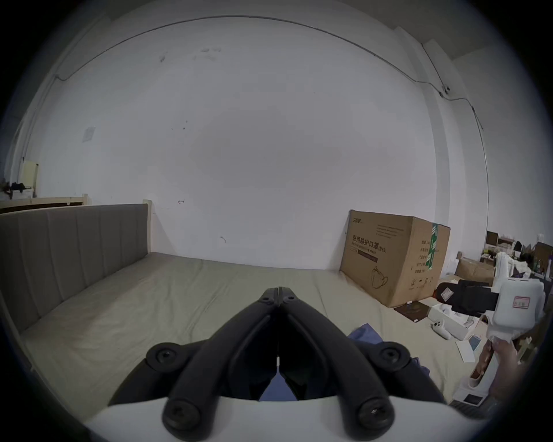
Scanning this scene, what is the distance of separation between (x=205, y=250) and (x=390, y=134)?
1965 mm

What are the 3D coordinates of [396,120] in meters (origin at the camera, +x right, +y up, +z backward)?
(1.261, 1.068, -1.207)

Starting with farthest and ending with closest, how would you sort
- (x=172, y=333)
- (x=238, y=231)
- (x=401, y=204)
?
(x=401, y=204), (x=238, y=231), (x=172, y=333)

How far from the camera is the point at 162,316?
1.410 feet

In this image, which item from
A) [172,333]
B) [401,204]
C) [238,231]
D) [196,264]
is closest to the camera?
[172,333]

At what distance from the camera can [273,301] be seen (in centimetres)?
9.0

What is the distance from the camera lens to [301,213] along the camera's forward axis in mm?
1171

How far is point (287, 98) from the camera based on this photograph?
105.9 centimetres

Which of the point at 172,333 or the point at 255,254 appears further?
the point at 255,254

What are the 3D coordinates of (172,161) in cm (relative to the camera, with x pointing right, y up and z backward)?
(-75.3, 44.1, -98.5)

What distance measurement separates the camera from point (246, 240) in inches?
44.46

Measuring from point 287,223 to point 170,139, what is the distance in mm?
1089

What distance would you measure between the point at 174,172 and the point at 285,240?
0.954 metres

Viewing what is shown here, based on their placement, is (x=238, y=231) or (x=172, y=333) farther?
(x=238, y=231)

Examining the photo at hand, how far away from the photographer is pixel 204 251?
1.089 meters

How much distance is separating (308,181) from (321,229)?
37.2cm

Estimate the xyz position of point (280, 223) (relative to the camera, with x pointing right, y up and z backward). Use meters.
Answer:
(0.026, -0.015, -1.155)

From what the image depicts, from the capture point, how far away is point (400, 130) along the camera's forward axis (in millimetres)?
1225

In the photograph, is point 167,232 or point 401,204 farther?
point 401,204

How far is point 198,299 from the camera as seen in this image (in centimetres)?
60.1

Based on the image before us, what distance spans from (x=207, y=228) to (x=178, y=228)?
0.742 ft

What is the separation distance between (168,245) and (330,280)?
1189 millimetres

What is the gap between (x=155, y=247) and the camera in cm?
102.2
